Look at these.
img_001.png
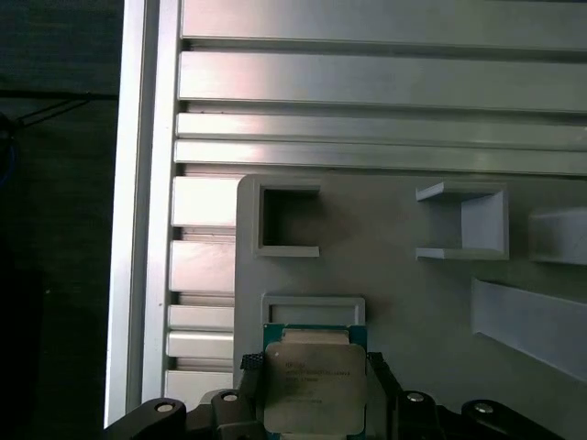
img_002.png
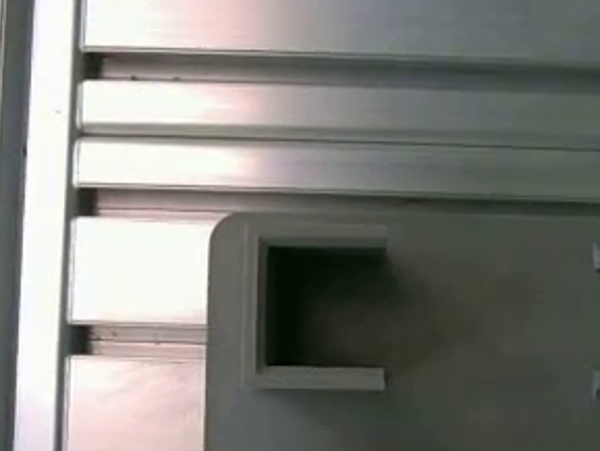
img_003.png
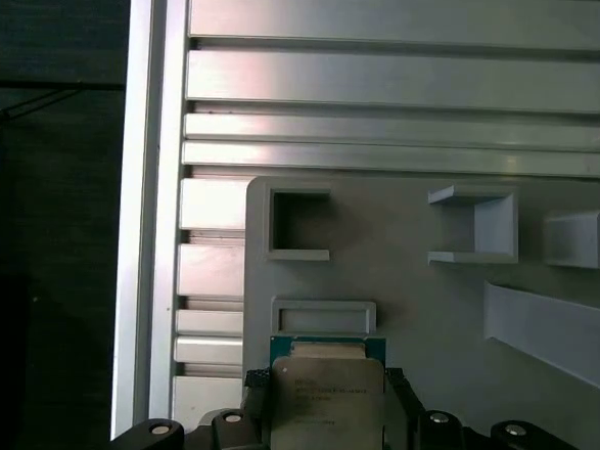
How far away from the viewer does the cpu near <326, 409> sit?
The cpu near <326, 409> sits about 14.6 cm away.
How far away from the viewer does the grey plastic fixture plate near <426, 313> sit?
Somewhere near 23.6 cm.
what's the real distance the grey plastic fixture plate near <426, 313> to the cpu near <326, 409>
The distance is about 11.1 cm.
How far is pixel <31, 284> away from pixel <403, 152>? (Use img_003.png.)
Looks like 114.9 cm.
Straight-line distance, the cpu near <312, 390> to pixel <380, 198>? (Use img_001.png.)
Just about 11.7 cm.
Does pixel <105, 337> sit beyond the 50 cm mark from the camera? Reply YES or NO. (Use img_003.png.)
YES
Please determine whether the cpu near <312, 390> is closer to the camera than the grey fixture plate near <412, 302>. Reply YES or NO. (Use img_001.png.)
YES
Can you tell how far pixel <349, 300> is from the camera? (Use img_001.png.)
Pixel <349, 300> sits about 20.5 cm away.
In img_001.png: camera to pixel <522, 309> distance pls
The camera is 17.2 cm from pixel <522, 309>.
